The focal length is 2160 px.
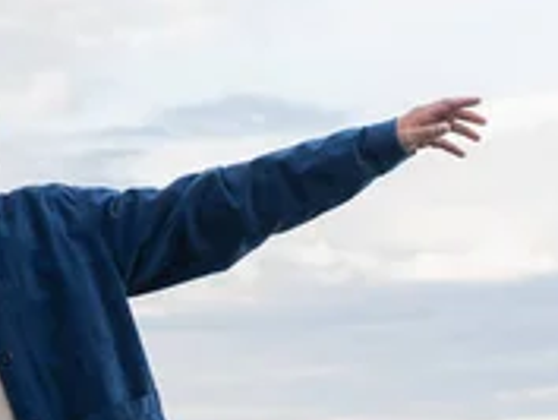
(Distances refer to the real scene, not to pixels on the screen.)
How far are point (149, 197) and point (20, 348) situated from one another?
15.9 inches

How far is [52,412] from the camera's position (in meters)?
3.75

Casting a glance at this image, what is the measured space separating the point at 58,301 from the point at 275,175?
45cm

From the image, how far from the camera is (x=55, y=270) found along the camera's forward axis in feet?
12.7

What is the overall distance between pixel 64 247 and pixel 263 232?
366 millimetres

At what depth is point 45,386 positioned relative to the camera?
12.3ft

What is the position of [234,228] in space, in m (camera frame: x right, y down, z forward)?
(-0.08, 0.03, 3.93)

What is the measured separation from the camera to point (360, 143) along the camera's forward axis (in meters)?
3.86

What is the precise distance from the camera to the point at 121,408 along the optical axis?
3.79 m

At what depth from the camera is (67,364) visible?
378 centimetres

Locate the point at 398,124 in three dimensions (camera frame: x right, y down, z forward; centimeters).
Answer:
(21, -15, 386)

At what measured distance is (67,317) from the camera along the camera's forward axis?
3.81 meters

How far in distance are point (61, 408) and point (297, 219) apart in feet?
1.85

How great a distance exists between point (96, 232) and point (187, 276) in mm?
212

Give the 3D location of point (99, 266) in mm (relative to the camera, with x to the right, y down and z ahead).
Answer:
(-327, 103, 3916)

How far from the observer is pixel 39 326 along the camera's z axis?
3.79m

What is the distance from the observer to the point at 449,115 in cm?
381

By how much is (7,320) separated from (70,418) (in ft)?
0.68
